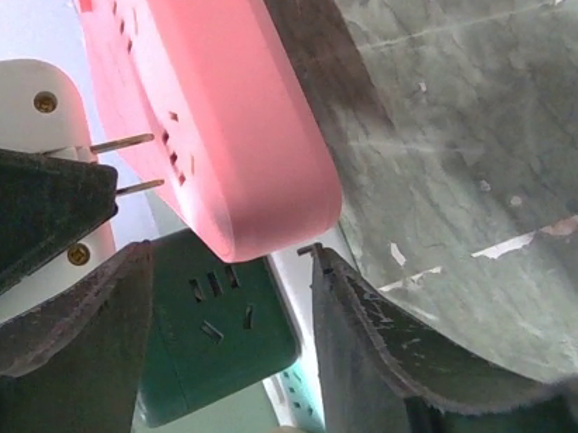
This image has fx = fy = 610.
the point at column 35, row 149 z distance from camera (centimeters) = 14.8
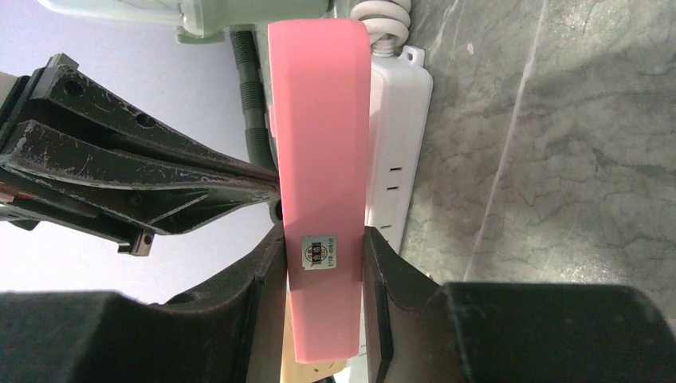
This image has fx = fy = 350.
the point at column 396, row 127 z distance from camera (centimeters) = 18.6
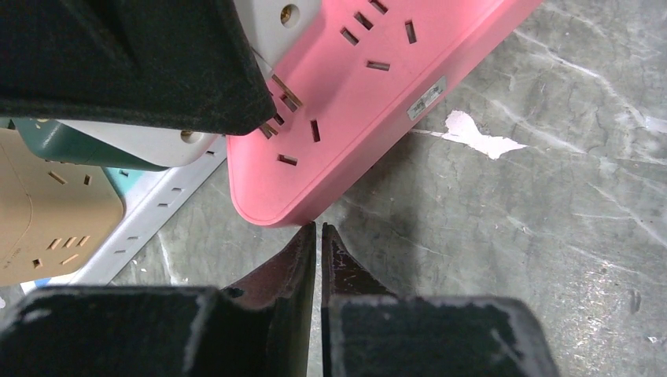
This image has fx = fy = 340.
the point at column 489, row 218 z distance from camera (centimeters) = 14.3
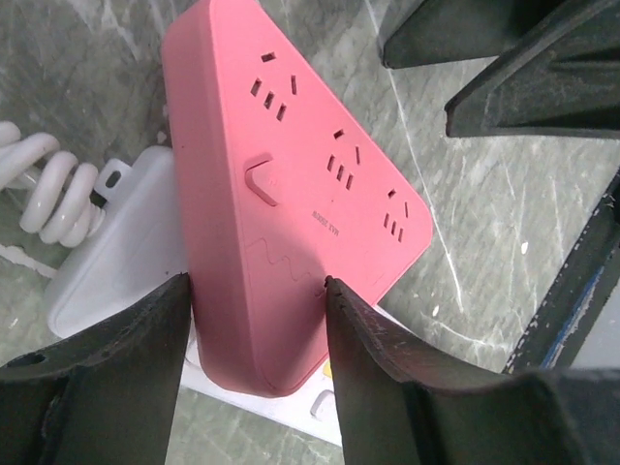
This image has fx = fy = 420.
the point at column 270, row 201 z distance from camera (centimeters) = 13.2
